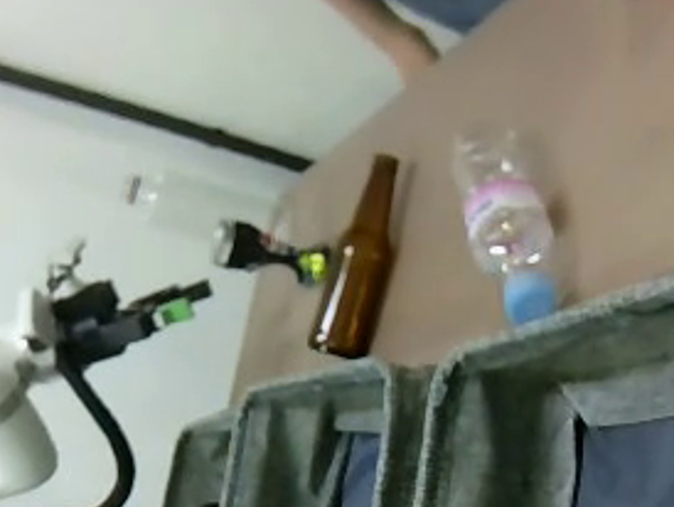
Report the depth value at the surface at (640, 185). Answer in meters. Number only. 0.51
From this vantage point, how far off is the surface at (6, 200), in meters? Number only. 1.61
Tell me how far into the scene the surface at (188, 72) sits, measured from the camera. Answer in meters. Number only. 1.74
